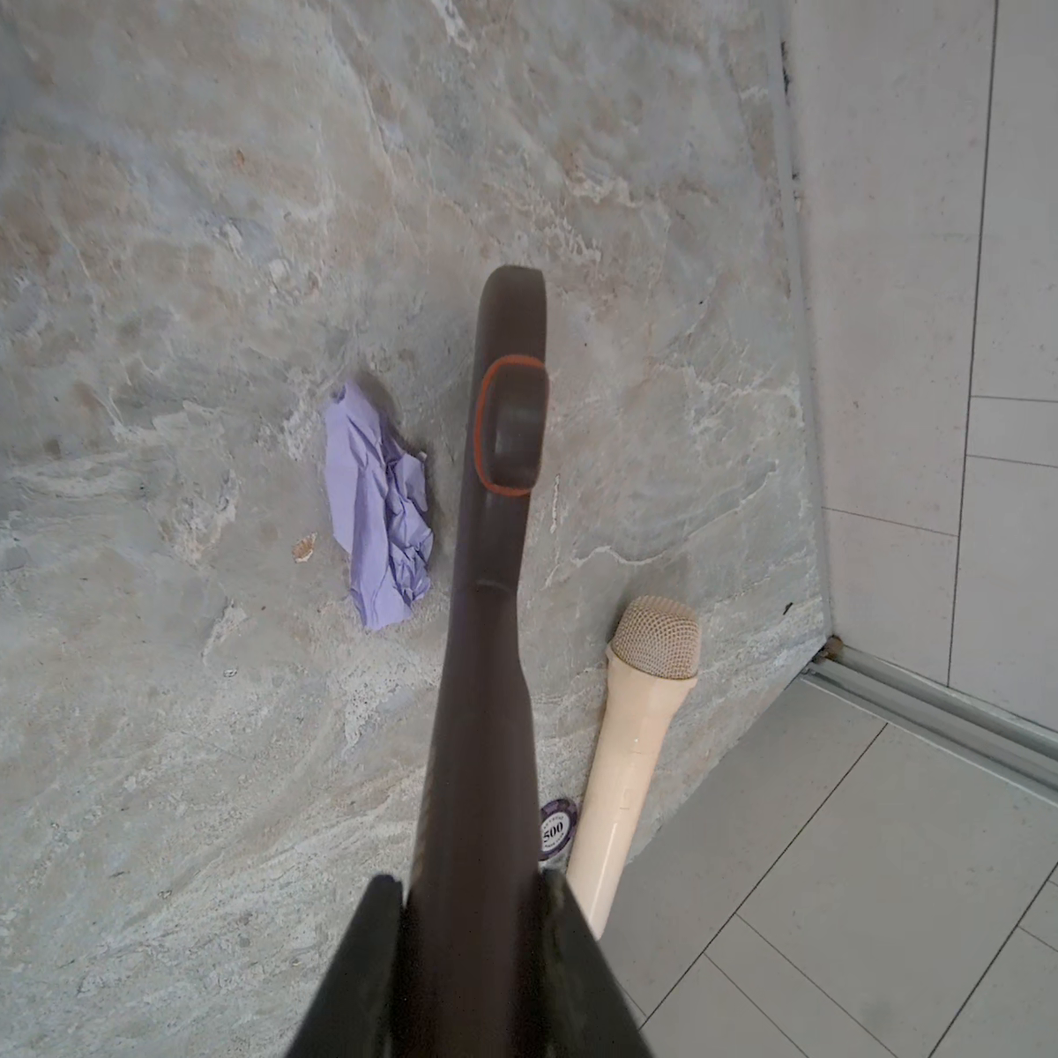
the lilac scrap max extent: 8.7 cm
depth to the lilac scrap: 22.6 cm
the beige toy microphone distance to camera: 33.4 cm
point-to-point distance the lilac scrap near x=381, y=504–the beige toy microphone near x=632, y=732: 20.0 cm
